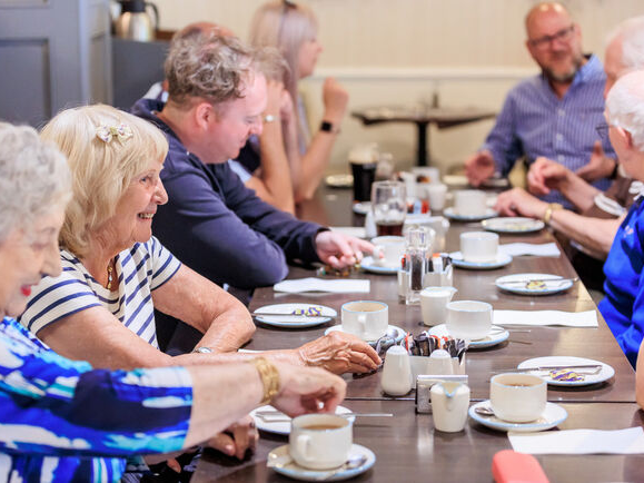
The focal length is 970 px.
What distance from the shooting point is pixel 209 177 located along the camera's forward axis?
2.78 metres

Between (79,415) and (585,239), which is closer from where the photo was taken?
(79,415)

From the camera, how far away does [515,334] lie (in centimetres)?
207

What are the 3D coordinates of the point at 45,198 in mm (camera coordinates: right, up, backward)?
(-368, 57, -1283)

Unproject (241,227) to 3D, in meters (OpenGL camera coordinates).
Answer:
(-0.22, 0.04, -2.62)

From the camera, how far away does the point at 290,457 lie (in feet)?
4.60

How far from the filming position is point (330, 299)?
2.40 m

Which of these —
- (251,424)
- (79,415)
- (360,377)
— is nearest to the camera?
(79,415)

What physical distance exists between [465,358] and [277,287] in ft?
2.51

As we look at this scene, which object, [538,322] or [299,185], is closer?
[538,322]

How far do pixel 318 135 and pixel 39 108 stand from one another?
1.20 meters

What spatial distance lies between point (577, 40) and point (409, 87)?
2.19m

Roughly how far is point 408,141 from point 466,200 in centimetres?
349

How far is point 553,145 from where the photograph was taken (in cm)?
475

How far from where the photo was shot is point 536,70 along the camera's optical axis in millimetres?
6720

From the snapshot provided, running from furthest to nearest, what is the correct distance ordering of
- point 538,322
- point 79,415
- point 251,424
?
point 538,322 > point 251,424 > point 79,415

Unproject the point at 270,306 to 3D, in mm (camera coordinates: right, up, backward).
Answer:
(-122, -155, -2300)

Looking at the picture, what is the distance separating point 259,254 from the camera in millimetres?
2559

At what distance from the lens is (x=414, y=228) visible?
2531 mm

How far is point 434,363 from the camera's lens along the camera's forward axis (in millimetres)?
1697

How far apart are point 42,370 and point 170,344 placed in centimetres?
122

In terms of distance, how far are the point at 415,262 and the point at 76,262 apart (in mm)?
842

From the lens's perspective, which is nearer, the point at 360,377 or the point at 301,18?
the point at 360,377
